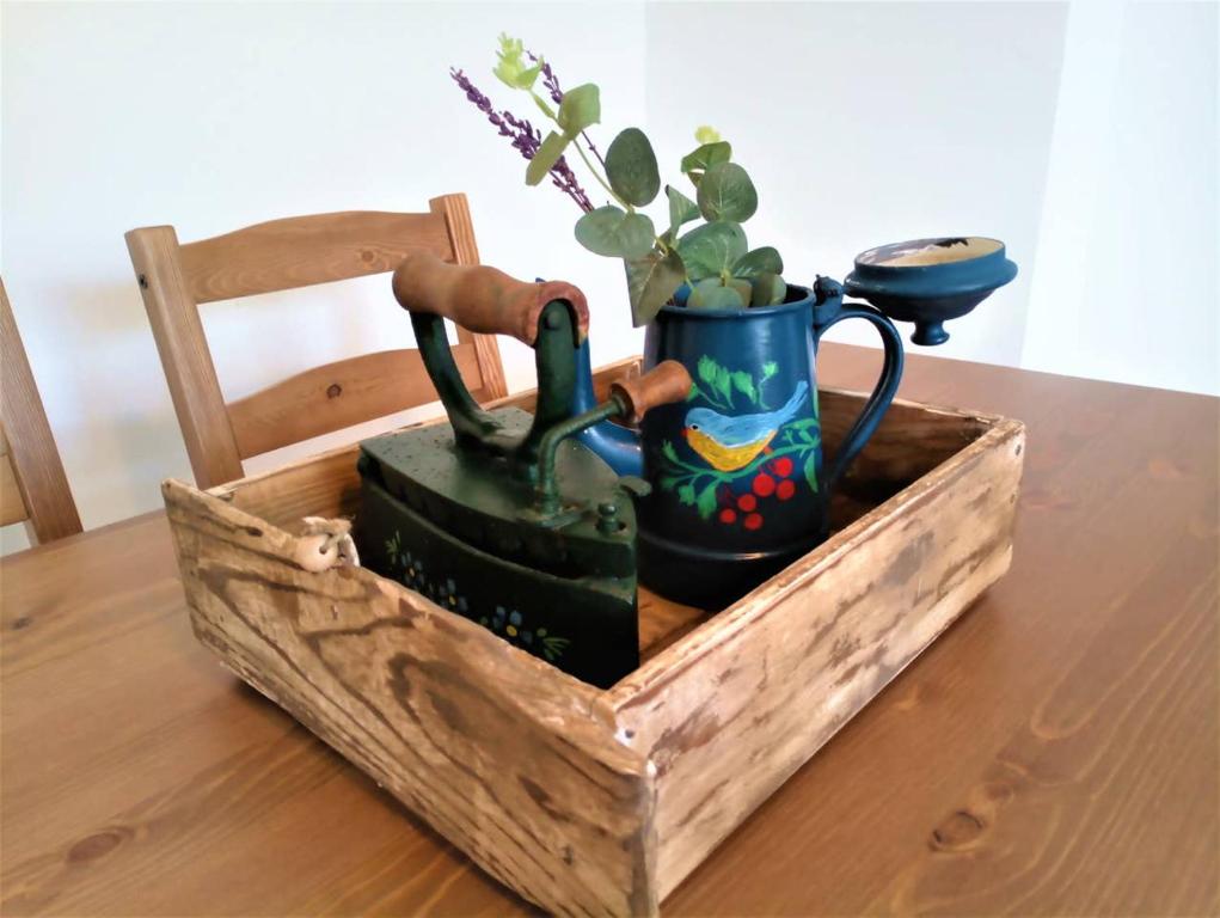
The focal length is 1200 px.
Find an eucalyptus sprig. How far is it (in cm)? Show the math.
Location: (638, 189)
Endpoints: (500, 60), (770, 304)
Apparent size = √((770 − 500)² + (304 − 60)²) = 364 px
True size ≈ 20.8 cm
Distance = focal length × true size / apparent size = 1200 × 20.8 / 364 = 68.6 cm
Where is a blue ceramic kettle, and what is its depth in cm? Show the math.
Location: (770, 416)
Endpoints: (642, 581), (975, 237)
Apparent size = √((975 − 642)² + (581 − 237)²) = 479 px
True size ≈ 28.6 cm
Distance = focal length × true size / apparent size = 1200 × 28.6 / 479 = 71.6 cm
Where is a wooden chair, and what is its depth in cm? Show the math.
Location: (284, 271)
Endpoints: (164, 355), (474, 261)
Apparent size = √((474 − 164)² + (355 − 261)²) = 324 px
True size ≈ 30.7 cm
Distance = focal length × true size / apparent size = 1200 × 30.7 / 324 = 113.7 cm
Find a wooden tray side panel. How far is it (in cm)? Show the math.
Location: (814, 648)
Endpoints: (656, 809), (1023, 451)
Apparent size = √((1023 − 656)² + (809 − 451)²) = 513 px
True size ≈ 25.9 cm
Distance = focal length × true size / apparent size = 1200 × 25.9 / 513 = 60.6 cm
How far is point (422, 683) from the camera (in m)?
0.574
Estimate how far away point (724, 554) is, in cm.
71.6
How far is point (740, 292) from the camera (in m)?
0.714
